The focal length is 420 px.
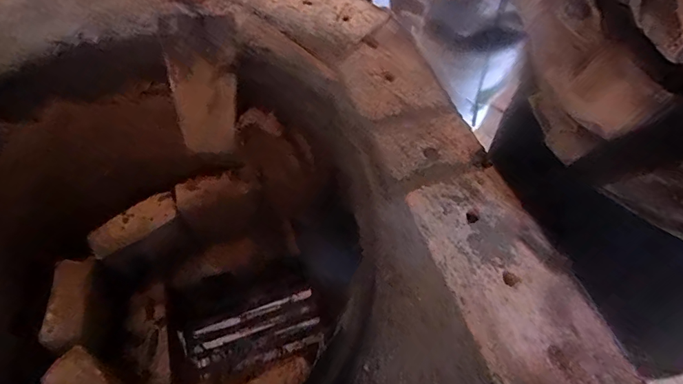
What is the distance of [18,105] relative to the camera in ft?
1.73

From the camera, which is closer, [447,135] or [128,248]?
[447,135]

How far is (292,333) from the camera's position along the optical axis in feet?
2.23

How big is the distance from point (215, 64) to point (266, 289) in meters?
0.43

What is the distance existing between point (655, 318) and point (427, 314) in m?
0.30

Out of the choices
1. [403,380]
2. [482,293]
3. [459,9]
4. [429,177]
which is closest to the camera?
[403,380]

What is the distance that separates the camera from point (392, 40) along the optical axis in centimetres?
56.4

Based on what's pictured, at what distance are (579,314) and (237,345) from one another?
51.7cm

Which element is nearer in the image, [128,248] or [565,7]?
[565,7]

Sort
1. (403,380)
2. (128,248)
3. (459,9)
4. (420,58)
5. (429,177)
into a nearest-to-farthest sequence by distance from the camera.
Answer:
(403,380) → (429,177) → (420,58) → (128,248) → (459,9)

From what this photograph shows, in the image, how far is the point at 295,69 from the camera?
0.55 meters

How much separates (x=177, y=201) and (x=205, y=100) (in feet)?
0.79

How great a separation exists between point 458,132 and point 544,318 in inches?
8.22

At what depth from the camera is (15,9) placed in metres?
0.62

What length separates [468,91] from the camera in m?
1.41

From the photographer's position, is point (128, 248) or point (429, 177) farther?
point (128, 248)

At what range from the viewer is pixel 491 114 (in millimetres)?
1672

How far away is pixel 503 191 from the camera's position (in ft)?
1.42

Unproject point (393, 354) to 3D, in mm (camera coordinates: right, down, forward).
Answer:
(41, 130, 341)

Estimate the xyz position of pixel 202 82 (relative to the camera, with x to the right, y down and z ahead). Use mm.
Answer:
(-158, -125, 468)

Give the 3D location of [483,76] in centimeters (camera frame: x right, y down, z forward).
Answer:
(46.2, -37.9, 139.5)

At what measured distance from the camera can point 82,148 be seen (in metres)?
0.60

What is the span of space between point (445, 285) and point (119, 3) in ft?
2.06
